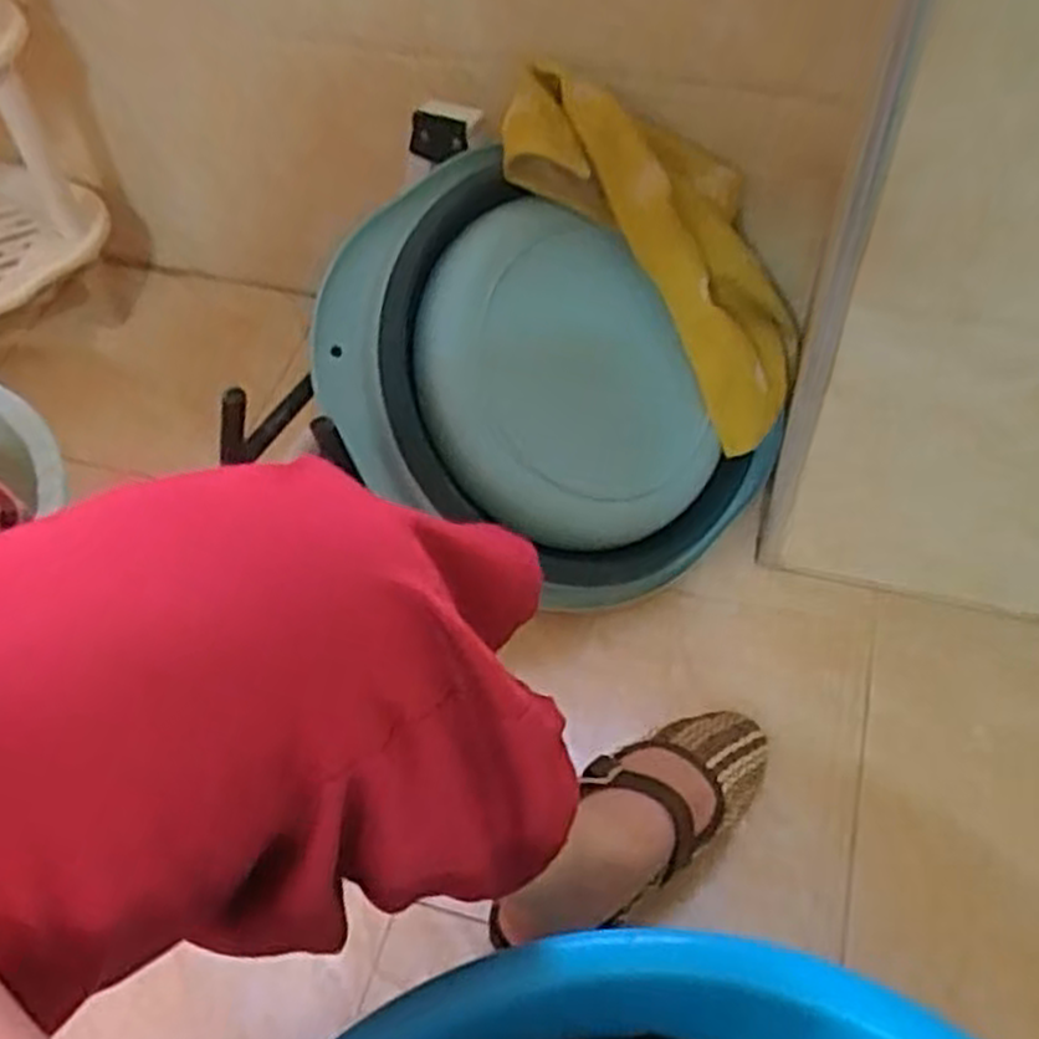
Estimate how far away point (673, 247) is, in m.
0.74
